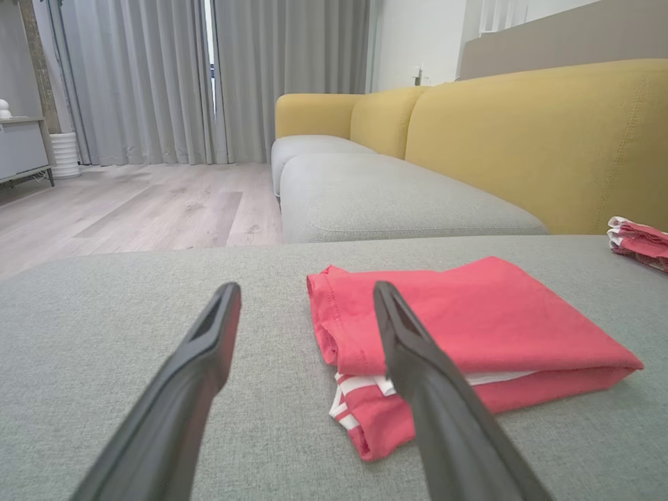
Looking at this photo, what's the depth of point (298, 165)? about 135.8 centimetres
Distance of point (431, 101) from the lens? about 147.0 centimetres
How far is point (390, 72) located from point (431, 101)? about 154.3 centimetres
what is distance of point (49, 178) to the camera about 240.1 centimetres
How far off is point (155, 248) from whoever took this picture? about 138.4 centimetres
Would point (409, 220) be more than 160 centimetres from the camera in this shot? nope
